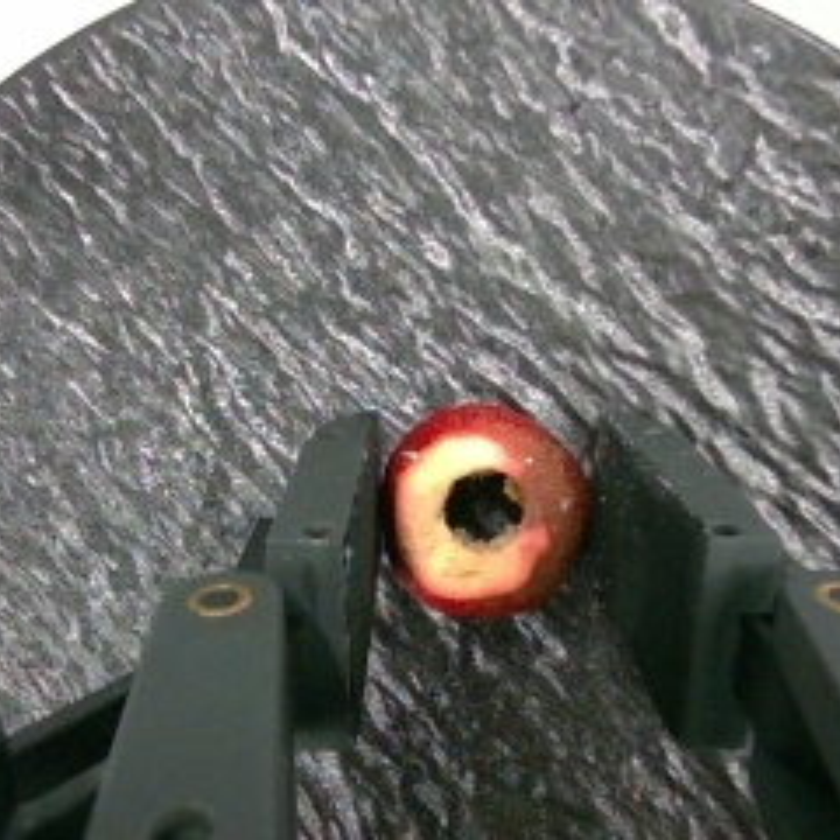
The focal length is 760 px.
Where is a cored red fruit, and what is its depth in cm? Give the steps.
Location: (463, 463)
Endpoints: (488, 404), (488, 617)
Span in pixels = 617 − 404 = 213 px
True span ≈ 2.4 cm
Depth = focal length × true span ÷ span in pixels = 760 × 2.4 ÷ 213 = 8.6 cm
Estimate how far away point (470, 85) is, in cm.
11.0
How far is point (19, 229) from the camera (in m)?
0.120
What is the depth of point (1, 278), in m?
0.121
